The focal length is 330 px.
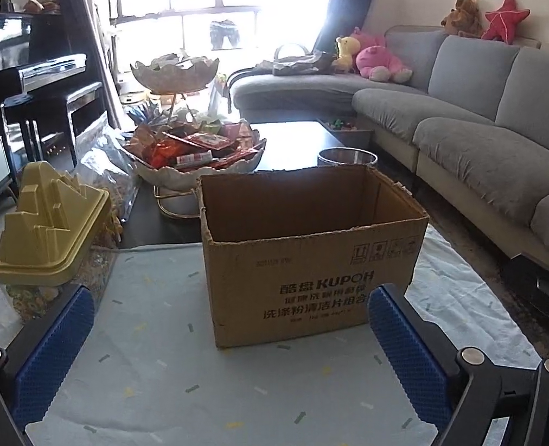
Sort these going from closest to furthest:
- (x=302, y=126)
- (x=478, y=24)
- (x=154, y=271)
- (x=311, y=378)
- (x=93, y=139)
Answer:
(x=311, y=378) → (x=154, y=271) → (x=93, y=139) → (x=302, y=126) → (x=478, y=24)

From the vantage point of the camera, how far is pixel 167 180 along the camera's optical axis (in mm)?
536

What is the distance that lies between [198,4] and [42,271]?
4222 millimetres

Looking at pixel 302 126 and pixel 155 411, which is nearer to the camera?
pixel 155 411

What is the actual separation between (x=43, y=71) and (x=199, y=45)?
2835 millimetres

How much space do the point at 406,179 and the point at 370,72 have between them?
97.4 centimetres

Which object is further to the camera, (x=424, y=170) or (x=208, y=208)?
(x=424, y=170)

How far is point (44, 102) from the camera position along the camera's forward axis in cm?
164.5

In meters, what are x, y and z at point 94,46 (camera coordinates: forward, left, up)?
(2.088, 1.406, 1.388)

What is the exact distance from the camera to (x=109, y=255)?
1.506ft

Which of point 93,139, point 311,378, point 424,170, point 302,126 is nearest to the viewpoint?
point 311,378

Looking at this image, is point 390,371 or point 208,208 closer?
point 390,371

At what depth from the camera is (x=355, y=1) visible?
2371 mm

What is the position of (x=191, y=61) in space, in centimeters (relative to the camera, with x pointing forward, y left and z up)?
(57.0, 15.4, 30.9)

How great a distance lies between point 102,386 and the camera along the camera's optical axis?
0.970ft

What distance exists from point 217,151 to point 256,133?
11.3 cm

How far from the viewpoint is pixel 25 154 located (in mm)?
1687

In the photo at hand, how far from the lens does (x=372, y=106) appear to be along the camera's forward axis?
5.523 ft

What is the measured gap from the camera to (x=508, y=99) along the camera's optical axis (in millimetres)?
1318

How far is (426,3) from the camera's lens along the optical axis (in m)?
2.099

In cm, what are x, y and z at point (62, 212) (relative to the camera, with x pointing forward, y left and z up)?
(34.7, 25.7, 0.7)

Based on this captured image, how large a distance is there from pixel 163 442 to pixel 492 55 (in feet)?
6.958

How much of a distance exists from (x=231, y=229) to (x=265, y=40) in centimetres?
412.5
